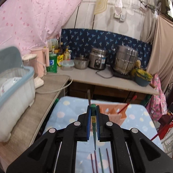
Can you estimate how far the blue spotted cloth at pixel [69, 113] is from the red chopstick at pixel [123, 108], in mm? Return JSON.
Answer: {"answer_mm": 303}
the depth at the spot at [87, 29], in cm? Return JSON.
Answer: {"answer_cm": 96.3}
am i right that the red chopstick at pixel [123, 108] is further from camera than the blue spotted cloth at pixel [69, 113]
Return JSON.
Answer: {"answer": false}
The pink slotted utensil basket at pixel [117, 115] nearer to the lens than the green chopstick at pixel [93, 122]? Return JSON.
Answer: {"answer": false}
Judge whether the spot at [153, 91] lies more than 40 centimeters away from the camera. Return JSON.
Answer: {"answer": true}
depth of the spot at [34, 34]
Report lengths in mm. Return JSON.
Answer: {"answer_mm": 516}
